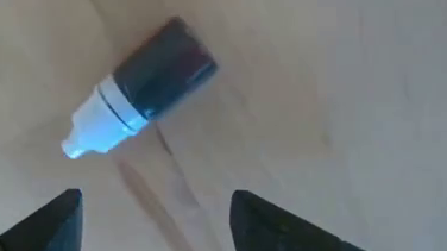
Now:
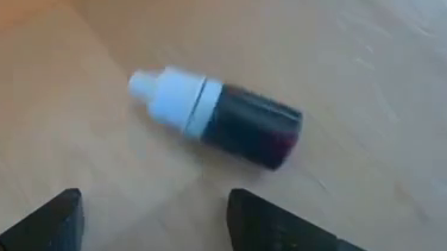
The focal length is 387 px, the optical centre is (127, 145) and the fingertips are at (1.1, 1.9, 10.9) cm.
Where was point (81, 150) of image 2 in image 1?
[12, 47]
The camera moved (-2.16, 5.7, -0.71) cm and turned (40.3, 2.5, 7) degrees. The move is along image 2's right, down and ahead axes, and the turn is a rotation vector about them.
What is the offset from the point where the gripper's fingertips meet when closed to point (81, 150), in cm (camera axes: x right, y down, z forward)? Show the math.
In image 1: (12, 47)
Lens distortion: small
Corrected for the turn = (12, 47) rotated by (-40.3, -2.5, -7) degrees = (-13, 353)
Shift in y = 353 − 150 = 203 px
Pixels from centre = 353 − 145 = 208 px
Depth = (focal length × move down − pixels from centre × move ahead) ÷ shift = (387 × 5.7 − 208 × (-0.71)) ÷ 203 = (2205.9 − (-147.68)) ÷ 203 = 2353.58 ÷ 203 = 11.6 cm
Right of the camera = (x − centre x) × depth ÷ focal length = (81 − 127) × 11.6 ÷ 387 = -1.4 cm
Down from the camera = (y − centre y) × depth ÷ focal length = (150 − 145) × 11.6 ÷ 387 = 0.1 cm
Offset = (right, down, depth) − fingertips = (-1.4, 0.1, 11.6) − (1.1, 1.9, 10.9) = (-2.5, -1.8, 0.7) cm
Between the fingers? maybe
